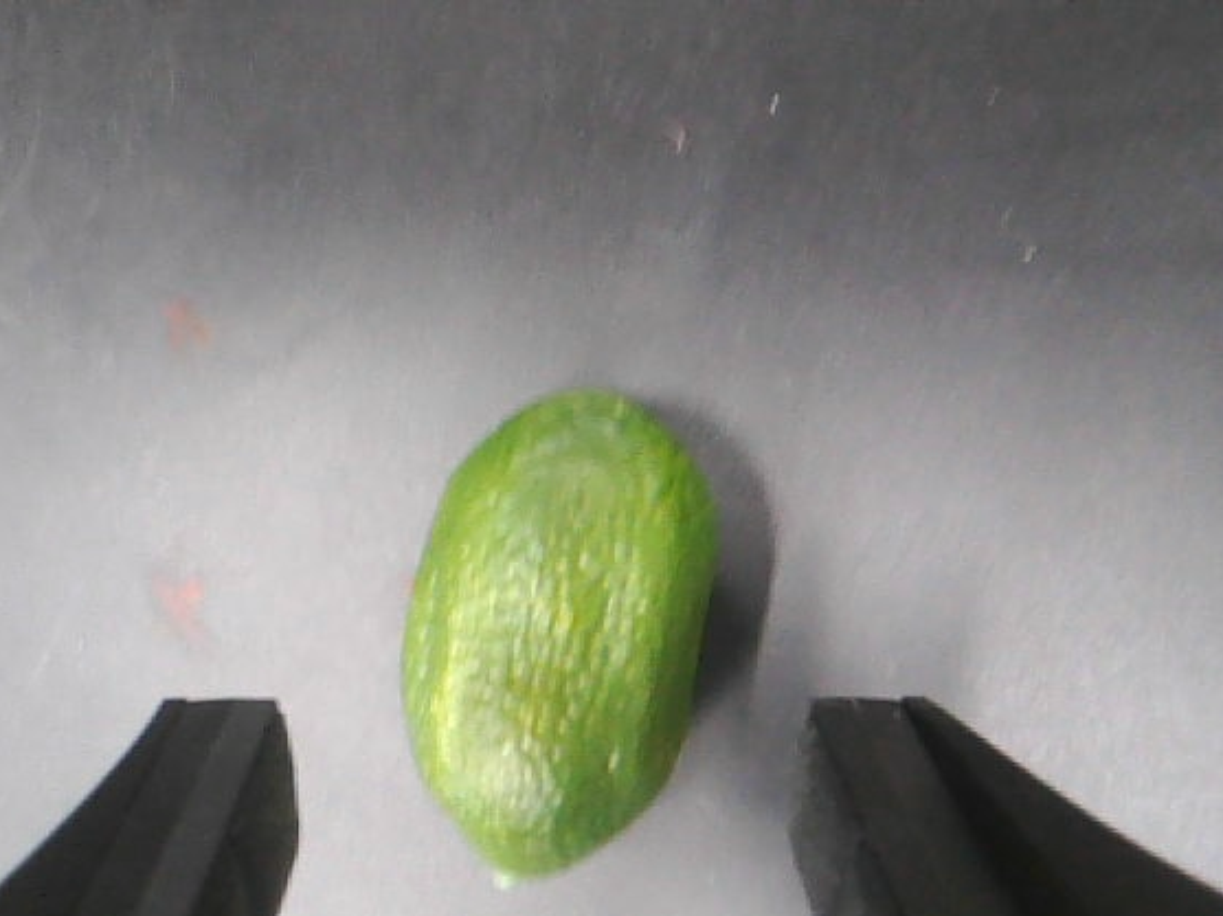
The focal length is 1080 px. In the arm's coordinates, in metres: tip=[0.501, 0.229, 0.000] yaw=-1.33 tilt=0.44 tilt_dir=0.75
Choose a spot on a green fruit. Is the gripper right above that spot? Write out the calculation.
Green fruit: pixel (565, 581)
Going straight down, the gripper lands at: (602, 686)
Offset right in the picture ≈ -0.006 m
Offset up in the picture ≈ 0.016 m
Picture right, in the arm's axes = (cos(yaw), sin(yaw)) = (cos(-1.33), sin(-1.33)) = (0.238, -0.971)
Picture up, in the arm's axes = (-sin(yaw), cos(yaw)) = (0.971, 0.238)
Move = offset right × picture right + offset up × picture up = -0.006 × (0.238, -0.971) + 0.016 × (0.971, 0.238) = (0.014, 0.010) m
Goal = tip + move = (0.501, 0.229) + (0.014, 0.010) = (0.515, 0.239) m
Distance to move = √(0.014² + 0.010²) = 0.017 m
Lined up (within 0.02 m)? 0.017 < 0.02, so yes
